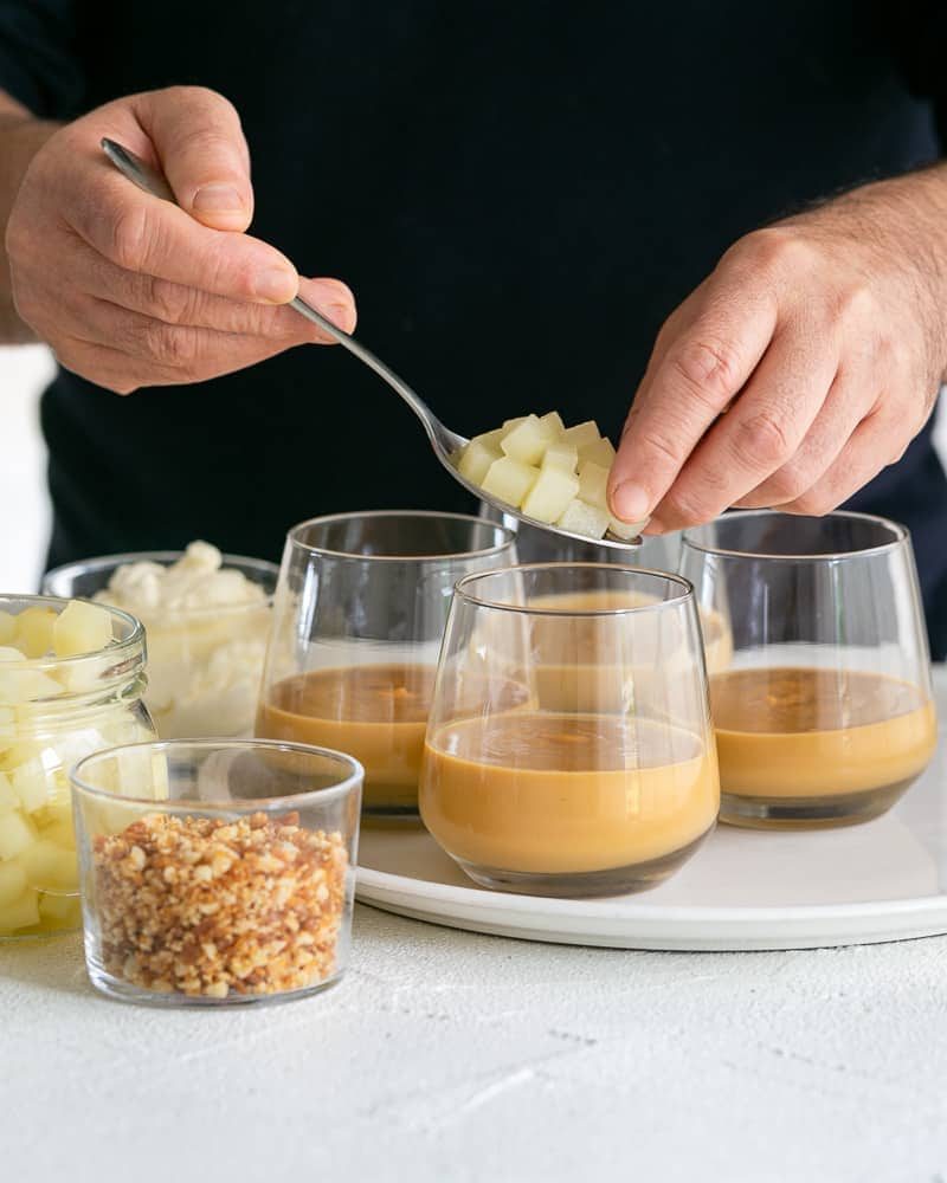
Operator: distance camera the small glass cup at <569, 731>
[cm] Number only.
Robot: 72.6
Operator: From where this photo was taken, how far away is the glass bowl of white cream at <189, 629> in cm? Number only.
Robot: 90.0
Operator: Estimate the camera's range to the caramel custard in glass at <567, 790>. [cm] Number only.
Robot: 71.8
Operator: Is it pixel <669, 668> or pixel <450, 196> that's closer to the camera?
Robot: pixel <669, 668>
